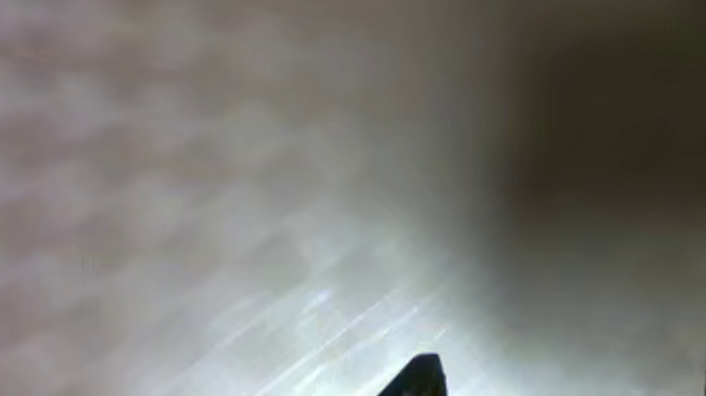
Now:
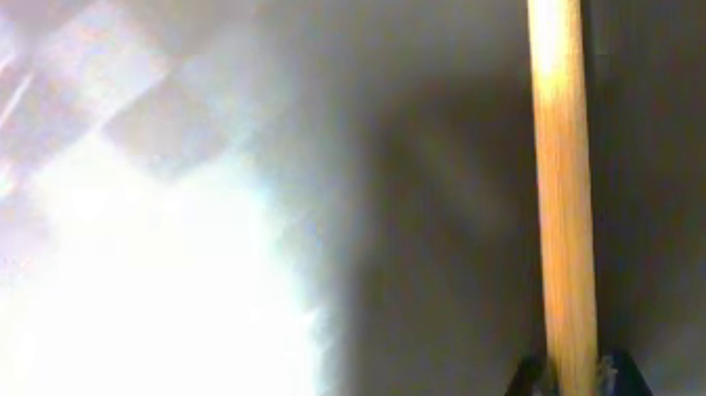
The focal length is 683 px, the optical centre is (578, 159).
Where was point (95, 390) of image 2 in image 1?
[355, 266]
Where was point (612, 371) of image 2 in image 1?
on the gripper
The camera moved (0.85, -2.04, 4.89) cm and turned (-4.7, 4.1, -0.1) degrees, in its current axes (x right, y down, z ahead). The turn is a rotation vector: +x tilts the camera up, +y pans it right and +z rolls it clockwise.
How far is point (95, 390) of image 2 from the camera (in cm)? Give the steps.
In image 1: (355, 266)
Lens distortion: small
With the camera's turn undone = (355, 266) rotated by (4.7, -4.1, 0.1) degrees = (302, 211)
Shift in x = 302 - 95 = 207 px
Pixels from centre = 302 - 578 = -276 px
Depth = (focal length * move right - pixels from centre * move ahead) / shift = (683 * 0.85 - (-276) * 4.89) / 207 = (580.55 - (-1349.64)) / 207 = 1930.19 / 207 = 9.3 cm
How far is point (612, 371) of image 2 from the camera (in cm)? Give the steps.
In image 1: it moves with the camera, so can't triangulate
Depth ~ 8.5 cm
